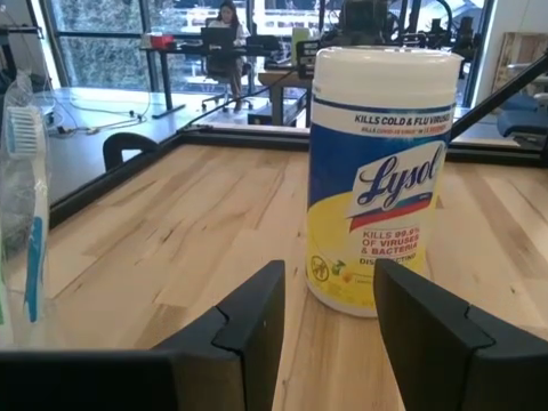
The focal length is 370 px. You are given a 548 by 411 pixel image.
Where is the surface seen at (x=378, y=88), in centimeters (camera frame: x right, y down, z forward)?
(6.7, -7.4, 23.1)

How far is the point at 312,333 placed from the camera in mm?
302

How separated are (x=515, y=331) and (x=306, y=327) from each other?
10.29 inches

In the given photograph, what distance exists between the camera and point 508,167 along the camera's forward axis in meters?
0.651

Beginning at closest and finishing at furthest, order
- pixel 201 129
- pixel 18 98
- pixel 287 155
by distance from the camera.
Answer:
pixel 18 98, pixel 287 155, pixel 201 129

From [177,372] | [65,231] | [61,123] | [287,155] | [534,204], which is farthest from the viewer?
[61,123]

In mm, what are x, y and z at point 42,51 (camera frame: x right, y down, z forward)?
(-2751, -1833, 4592)

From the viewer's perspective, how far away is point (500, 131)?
2218mm

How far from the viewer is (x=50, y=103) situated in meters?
4.461

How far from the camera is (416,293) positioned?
0.078 meters

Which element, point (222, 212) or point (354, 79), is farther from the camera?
point (222, 212)

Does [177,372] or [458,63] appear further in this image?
[458,63]

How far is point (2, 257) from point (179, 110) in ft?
14.413

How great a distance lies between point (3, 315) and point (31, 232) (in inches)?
1.93

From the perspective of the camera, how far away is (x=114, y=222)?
0.487 meters

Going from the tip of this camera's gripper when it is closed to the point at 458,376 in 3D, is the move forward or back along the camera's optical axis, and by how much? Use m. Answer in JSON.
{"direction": "back", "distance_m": 0.048}

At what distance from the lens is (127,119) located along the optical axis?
13.524 ft

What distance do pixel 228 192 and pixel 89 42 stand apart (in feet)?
17.201

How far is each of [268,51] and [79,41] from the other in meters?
2.754

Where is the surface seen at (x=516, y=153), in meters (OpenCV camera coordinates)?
(0.462, -0.099, 0.668)

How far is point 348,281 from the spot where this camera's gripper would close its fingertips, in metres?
0.198

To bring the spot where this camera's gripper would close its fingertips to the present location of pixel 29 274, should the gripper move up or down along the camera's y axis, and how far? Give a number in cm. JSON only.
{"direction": "down", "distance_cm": 2.1}

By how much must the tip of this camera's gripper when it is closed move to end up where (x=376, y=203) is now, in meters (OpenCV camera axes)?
(0.057, -0.021, 0.158)

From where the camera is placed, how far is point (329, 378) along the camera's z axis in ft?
0.862

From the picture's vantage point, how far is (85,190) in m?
0.540

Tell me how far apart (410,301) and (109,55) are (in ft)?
18.266
